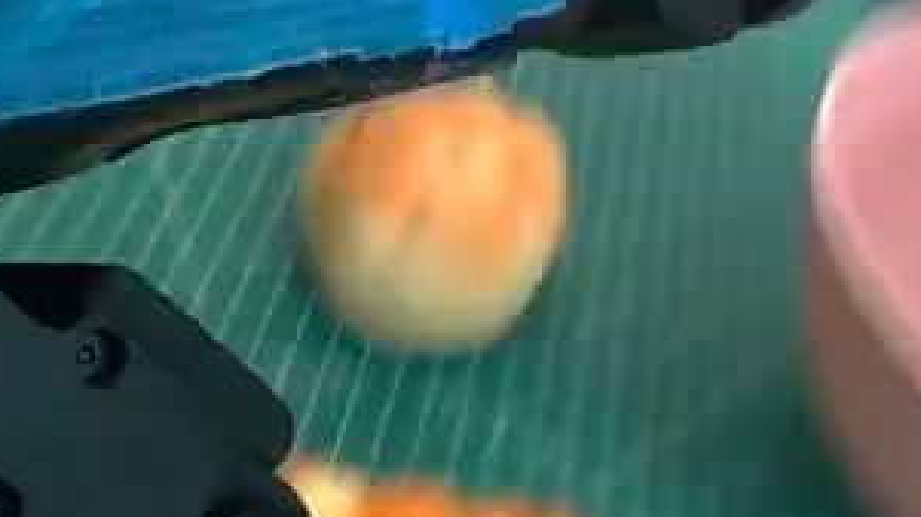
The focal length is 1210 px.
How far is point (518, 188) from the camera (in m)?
0.313
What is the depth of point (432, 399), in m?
0.316
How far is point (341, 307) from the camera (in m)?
0.323
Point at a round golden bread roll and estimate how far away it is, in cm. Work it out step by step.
Location: (429, 194)
Edge pixels: (305, 238), (568, 200)
Apparent size = sqrt((568 - 305)**2 + (238 - 200)**2) = 266 px
Real size ~ 7.1 cm
Distance = focal length * real size / apparent size = 1210 * 7.1 / 266 = 32.3 cm
